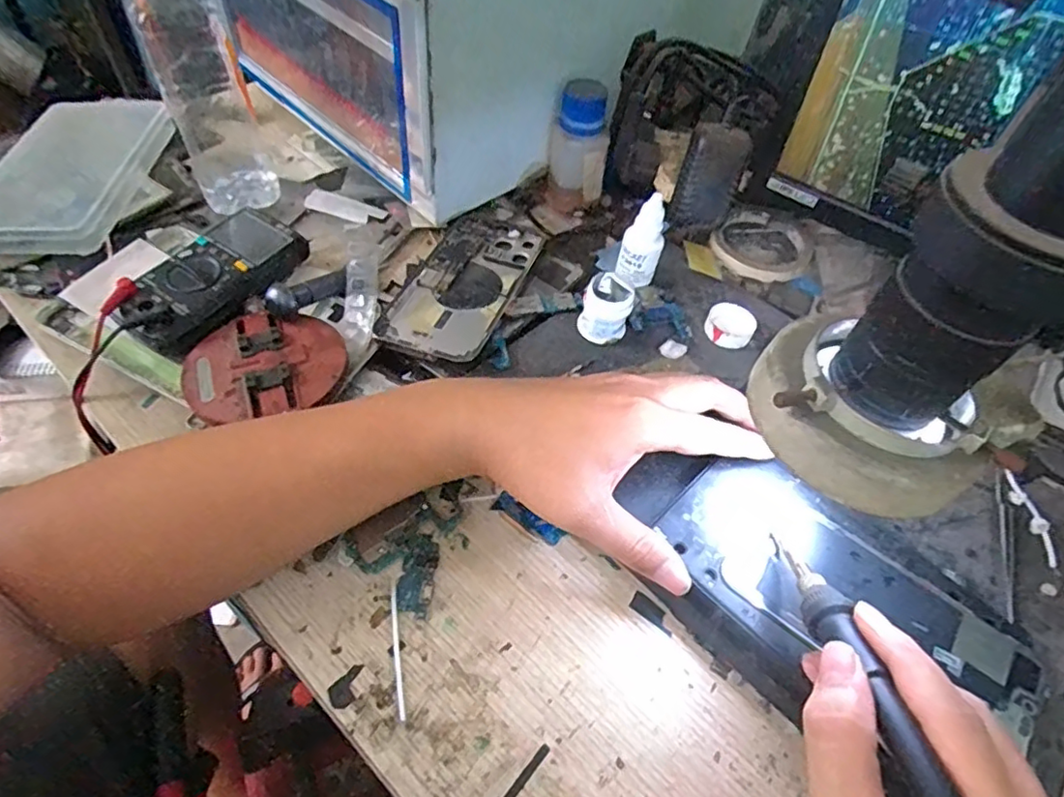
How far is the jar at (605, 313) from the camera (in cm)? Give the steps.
Edge pixels: (613, 272), (590, 342)
Real size ≈ 5.1 cm
Apparent size = sqrt((613 - 590)^2 + (342 - 272)^2) = 74 px
Focal length ≈ 610 px
Depth = focal length * real size / apparent size = 610 * 5.1 / 74 = 42.0 cm
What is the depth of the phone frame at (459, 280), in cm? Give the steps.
Edge pixels: (500, 223), (420, 357)
Real size ≈ 11.8 cm
Apparent size = sqrt((500 - 420)^2 + (357 - 223)^2) = 156 px
Depth = focal length * real size / apparent size = 610 * 11.8 / 156 = 46.1 cm
